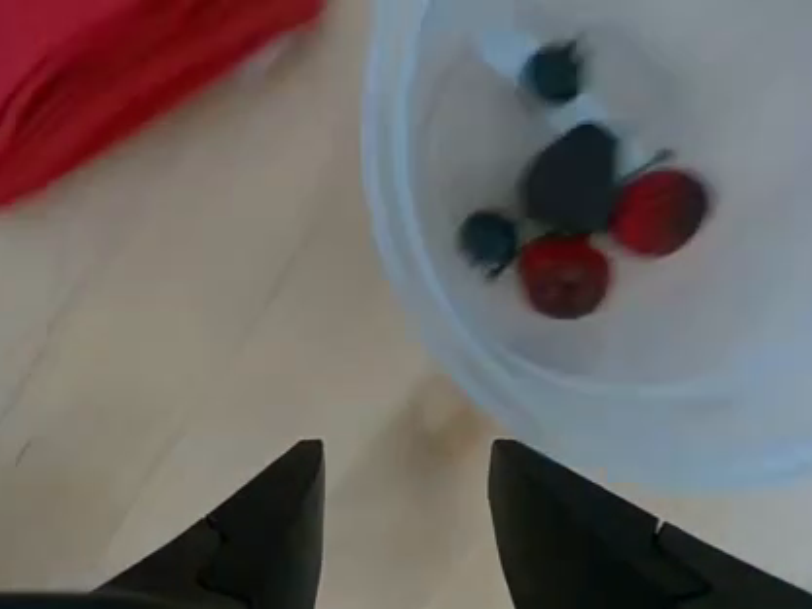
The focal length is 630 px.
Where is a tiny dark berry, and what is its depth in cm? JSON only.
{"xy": [489, 230], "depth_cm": 16.9}
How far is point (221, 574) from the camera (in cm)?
6.7
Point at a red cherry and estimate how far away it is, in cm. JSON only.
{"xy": [563, 265], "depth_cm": 16.4}
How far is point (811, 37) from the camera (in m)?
0.162
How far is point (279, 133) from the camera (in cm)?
16.5
